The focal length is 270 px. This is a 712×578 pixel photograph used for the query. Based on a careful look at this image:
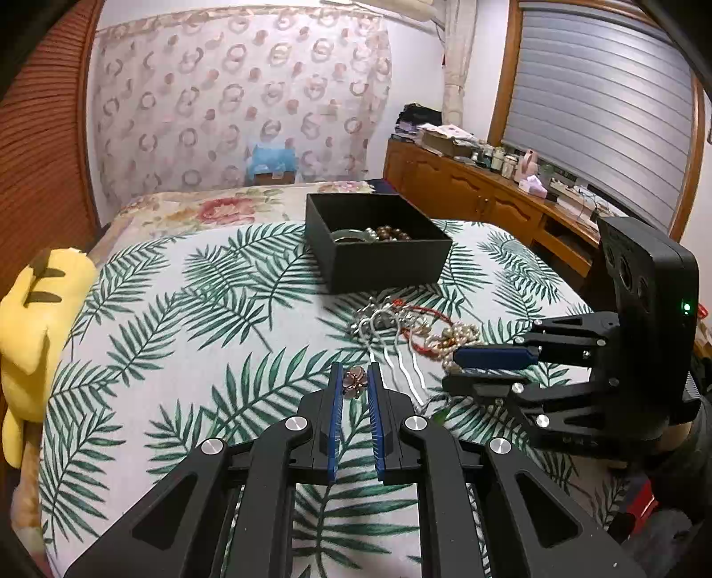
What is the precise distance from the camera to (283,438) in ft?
0.235

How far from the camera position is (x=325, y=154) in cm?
193.5

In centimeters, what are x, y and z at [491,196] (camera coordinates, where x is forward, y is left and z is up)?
(132.8, -77.1, 60.0)

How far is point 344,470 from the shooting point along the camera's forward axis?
14.2cm

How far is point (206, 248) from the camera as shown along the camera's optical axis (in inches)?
11.61

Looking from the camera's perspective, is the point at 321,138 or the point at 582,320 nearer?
the point at 582,320

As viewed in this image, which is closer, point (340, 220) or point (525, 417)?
point (525, 417)

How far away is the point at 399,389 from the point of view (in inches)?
7.56

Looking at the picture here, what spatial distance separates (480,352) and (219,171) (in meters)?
2.133

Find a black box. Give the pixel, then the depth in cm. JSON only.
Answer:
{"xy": [378, 242], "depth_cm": 23.5}

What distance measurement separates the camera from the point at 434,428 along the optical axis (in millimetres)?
75

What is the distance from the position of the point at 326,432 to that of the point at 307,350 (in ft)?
0.433

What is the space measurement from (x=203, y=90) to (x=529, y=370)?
2.204m

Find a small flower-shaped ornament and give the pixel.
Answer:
(354, 382)

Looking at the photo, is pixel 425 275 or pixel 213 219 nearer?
pixel 425 275

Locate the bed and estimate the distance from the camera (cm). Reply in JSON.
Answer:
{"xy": [178, 311], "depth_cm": 21.5}

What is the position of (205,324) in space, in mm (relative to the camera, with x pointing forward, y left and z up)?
(211, 129, -19)

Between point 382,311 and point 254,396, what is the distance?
0.125 m

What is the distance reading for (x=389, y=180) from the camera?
2213 mm

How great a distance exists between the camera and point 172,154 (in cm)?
143.1
